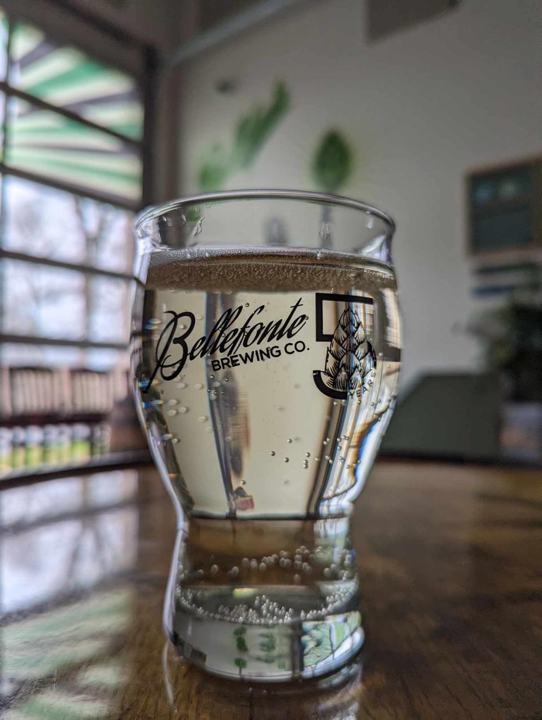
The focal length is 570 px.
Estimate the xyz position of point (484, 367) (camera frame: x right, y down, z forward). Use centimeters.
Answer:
(100, 3, 266)

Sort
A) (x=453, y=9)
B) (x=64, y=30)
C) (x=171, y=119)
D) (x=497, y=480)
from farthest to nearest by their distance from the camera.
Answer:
(x=171, y=119)
(x=64, y=30)
(x=453, y=9)
(x=497, y=480)

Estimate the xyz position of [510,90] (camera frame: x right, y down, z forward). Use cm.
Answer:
(123, -138, 293)

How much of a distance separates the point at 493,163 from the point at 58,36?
3.02 metres

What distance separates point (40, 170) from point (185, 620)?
161 inches

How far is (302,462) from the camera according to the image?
0.81 feet

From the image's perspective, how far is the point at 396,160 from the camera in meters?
3.37

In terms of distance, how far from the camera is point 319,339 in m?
0.24

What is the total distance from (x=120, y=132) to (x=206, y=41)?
92 cm

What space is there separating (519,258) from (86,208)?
2.96m

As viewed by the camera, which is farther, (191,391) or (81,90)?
(81,90)

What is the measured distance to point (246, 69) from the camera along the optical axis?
4.11 meters

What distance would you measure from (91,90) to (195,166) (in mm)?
900

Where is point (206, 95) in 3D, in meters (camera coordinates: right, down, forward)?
(-0.50, -2.05, 4.40)

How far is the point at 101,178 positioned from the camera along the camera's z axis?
4254mm

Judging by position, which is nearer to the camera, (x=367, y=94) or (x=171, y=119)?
(x=367, y=94)

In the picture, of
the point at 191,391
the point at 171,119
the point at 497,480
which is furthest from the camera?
the point at 171,119

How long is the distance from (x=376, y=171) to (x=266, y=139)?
946 mm

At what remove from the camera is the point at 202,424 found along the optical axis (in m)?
0.25

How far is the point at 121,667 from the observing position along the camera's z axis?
0.70ft

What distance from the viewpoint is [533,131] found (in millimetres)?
2799

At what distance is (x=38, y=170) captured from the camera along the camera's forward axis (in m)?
3.78
